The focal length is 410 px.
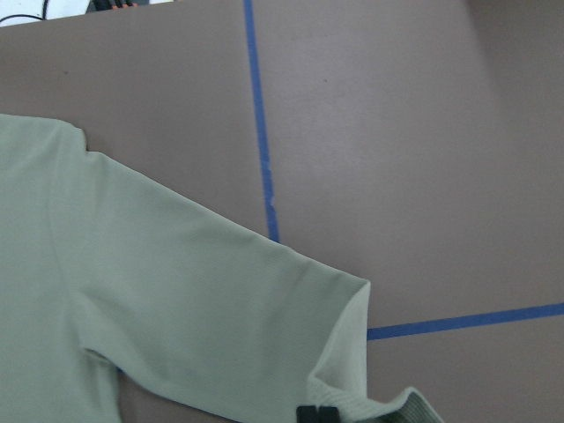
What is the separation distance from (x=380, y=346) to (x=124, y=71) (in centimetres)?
39.4

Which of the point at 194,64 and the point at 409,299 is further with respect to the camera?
the point at 194,64

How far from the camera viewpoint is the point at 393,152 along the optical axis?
410mm

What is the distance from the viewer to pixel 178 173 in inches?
16.46

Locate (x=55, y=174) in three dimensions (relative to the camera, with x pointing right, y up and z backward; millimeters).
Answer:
(-232, 37, -414)

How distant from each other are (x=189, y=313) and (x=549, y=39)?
0.470 metres

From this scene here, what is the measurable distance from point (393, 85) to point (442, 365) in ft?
0.916

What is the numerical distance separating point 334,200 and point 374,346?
13.9cm

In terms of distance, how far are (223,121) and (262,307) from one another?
0.647 ft

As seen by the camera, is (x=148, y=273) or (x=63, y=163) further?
(x=63, y=163)

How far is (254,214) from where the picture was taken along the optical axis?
0.400 metres

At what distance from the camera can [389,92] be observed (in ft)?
1.409

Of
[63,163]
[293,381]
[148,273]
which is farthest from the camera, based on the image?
[63,163]

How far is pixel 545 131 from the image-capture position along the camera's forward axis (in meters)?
0.407

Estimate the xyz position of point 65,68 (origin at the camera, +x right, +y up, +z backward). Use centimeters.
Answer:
(-24.8, 16.2, -46.4)

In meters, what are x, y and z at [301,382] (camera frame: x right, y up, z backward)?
(0.016, -0.149, -0.354)

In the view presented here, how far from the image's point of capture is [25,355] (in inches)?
14.46

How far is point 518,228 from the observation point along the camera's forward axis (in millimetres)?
381

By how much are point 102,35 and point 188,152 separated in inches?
7.42

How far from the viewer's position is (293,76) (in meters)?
0.442

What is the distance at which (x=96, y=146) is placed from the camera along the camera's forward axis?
43.3 centimetres

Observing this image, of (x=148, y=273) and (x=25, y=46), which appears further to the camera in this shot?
(x=25, y=46)

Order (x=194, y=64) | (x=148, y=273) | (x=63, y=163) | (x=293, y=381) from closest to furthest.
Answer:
(x=293, y=381) < (x=148, y=273) < (x=63, y=163) < (x=194, y=64)
